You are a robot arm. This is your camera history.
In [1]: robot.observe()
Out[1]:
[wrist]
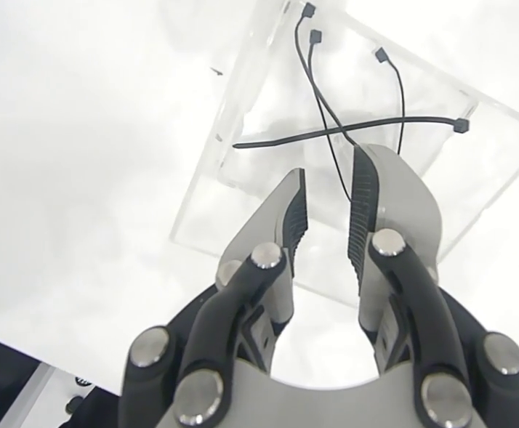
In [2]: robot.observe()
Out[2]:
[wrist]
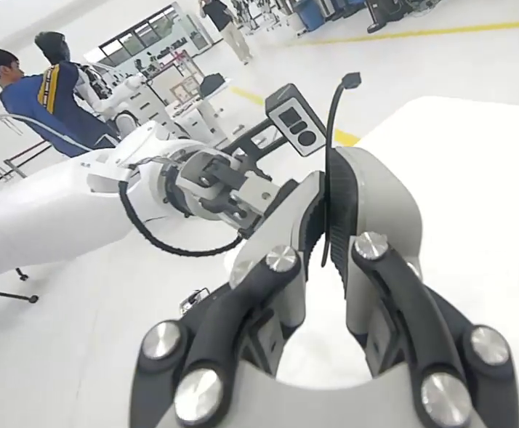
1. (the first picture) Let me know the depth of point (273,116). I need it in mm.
137
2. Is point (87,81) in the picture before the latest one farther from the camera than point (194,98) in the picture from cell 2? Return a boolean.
false
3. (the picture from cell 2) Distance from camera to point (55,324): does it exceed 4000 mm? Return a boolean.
false
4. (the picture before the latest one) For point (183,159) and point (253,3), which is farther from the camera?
point (183,159)
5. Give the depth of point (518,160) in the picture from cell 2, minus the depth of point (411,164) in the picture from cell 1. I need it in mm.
279
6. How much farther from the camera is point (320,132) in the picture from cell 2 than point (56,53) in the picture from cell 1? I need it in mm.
161
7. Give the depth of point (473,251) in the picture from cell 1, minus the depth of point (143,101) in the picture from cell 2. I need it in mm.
-3134
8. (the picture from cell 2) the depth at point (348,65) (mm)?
3167
